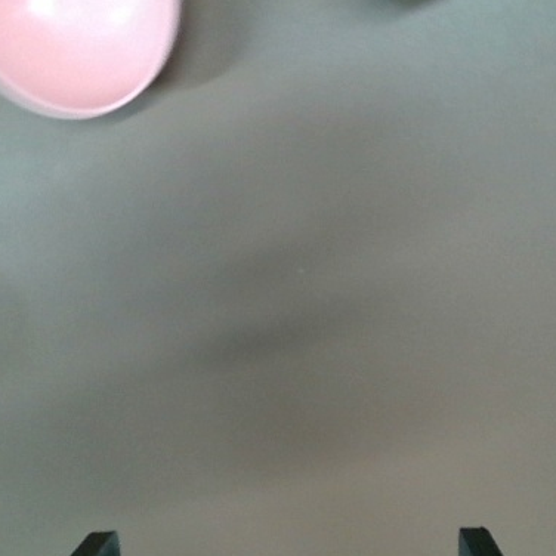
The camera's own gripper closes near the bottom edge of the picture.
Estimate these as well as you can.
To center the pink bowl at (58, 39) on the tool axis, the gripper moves 15.8 cm to the left and 21.7 cm up.
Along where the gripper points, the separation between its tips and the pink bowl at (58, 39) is 22.0 cm.
